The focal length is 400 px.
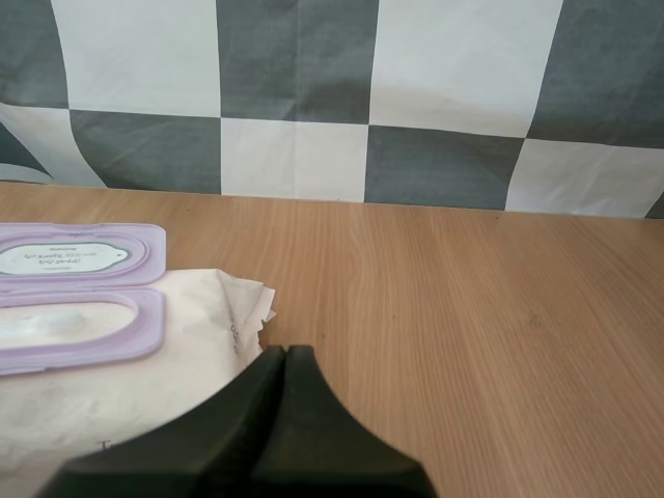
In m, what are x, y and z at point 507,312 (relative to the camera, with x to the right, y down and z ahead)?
(0.134, 0.046, 0.310)

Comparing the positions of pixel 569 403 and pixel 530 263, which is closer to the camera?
pixel 569 403

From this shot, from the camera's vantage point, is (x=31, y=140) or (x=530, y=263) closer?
(x=530, y=263)

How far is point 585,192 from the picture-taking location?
1.394ft

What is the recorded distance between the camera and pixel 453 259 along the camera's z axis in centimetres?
36.4

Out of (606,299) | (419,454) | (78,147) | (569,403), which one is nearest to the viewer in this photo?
(419,454)

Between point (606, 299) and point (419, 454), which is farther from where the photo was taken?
point (606, 299)

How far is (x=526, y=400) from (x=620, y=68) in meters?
0.309

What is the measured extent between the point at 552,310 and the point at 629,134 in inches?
8.13

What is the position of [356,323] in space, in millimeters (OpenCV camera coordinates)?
(16, 51, 291)

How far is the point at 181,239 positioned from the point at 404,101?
0.253 m

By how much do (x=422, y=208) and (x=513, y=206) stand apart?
0.328 ft

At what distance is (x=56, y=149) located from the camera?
1.425 feet

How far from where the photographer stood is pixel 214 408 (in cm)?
7.5

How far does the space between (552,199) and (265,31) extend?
344 millimetres

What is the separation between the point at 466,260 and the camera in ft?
1.192

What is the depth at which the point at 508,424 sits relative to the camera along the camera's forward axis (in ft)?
0.758

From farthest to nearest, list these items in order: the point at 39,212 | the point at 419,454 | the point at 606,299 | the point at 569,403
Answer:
the point at 39,212
the point at 606,299
the point at 569,403
the point at 419,454

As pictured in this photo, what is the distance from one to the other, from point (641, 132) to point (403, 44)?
243 millimetres

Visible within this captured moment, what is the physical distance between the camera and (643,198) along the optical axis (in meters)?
0.423

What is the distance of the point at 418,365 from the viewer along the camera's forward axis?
26.3 cm

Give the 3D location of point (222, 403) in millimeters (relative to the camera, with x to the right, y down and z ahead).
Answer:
(-22, 29, 77)

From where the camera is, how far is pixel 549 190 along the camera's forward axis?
42.7 centimetres
